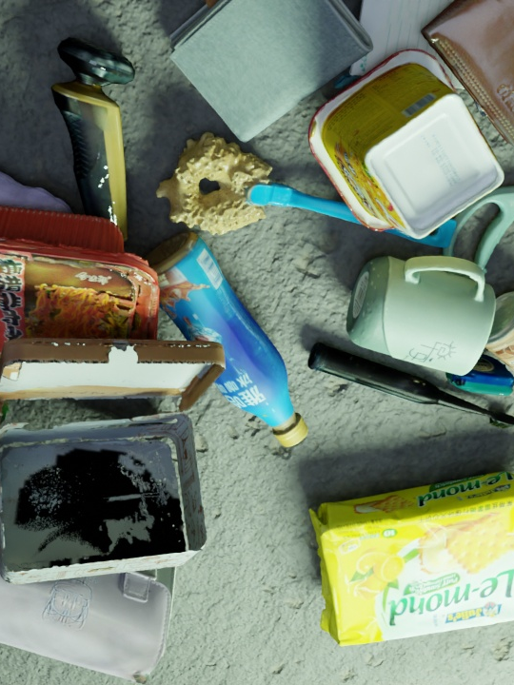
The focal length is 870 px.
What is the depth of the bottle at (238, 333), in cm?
77.4
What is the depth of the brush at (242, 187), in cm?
72.7
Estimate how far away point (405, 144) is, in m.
0.582
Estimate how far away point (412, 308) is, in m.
0.698
